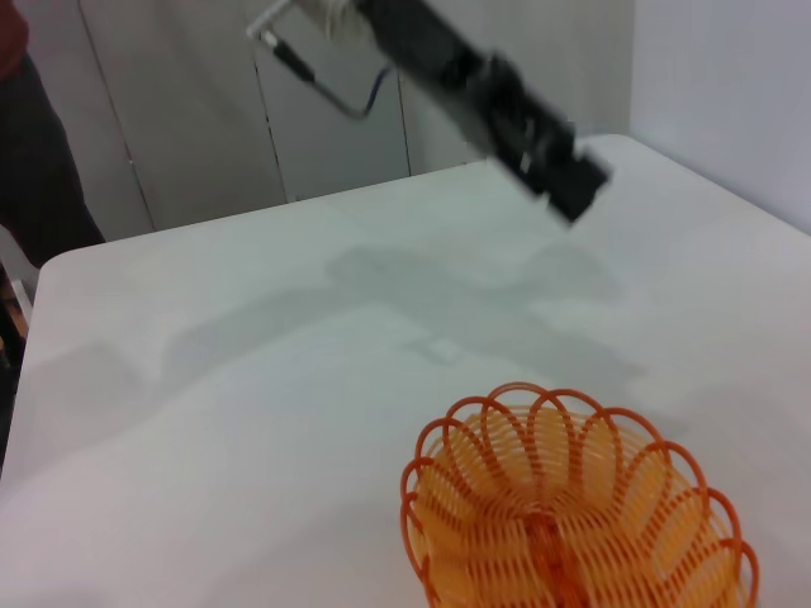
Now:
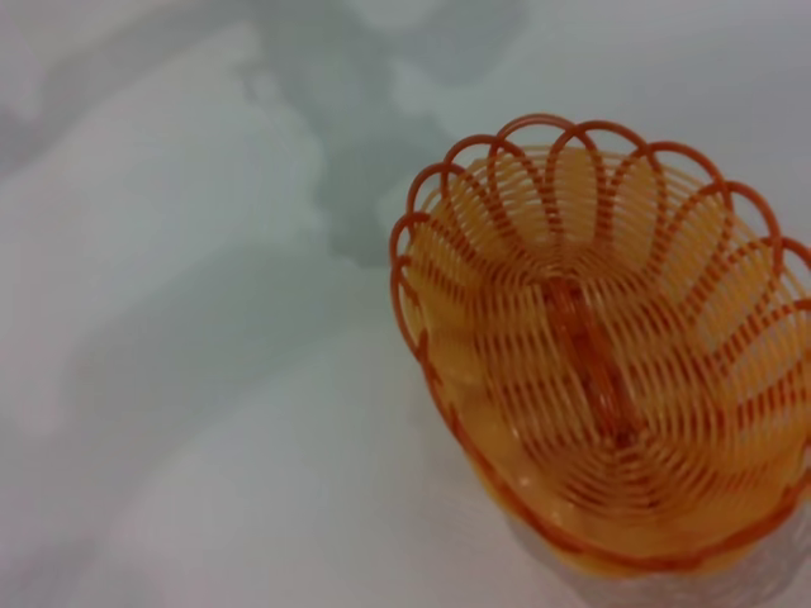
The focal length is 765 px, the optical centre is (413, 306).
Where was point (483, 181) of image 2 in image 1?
[477, 432]
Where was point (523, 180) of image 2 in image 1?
[510, 432]
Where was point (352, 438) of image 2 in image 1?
out of view
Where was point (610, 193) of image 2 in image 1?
[578, 445]
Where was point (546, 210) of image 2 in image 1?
[529, 457]
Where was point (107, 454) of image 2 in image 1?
out of view
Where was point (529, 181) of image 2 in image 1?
[514, 433]
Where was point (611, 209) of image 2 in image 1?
[580, 458]
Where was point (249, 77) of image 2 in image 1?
[290, 335]
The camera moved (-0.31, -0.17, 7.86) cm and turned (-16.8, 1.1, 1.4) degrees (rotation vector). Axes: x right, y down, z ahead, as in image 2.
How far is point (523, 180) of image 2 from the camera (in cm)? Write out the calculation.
Same point in image 1: (510, 432)
Lens distortion: small
Corrected for the turn = (510, 432) rotated by (16.8, -1.1, -1.4) degrees = (495, 204)
Parallax in x = 495 - 523 = -28 px
Pixels from centre = 495 - 413 = 82 px
Depth = (focal length · move right - pixels from centre · move ahead) / parallax = (765 · (-0.31) - 82 · 7.86) / (-28) = (-237.15 - 644.52) / (-28) = -881.67 / (-28) = 31.5 cm
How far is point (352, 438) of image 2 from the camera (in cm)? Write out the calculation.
Same point in image 1: out of view, so can't triangulate
Estimated depth ≈ 30.3 cm
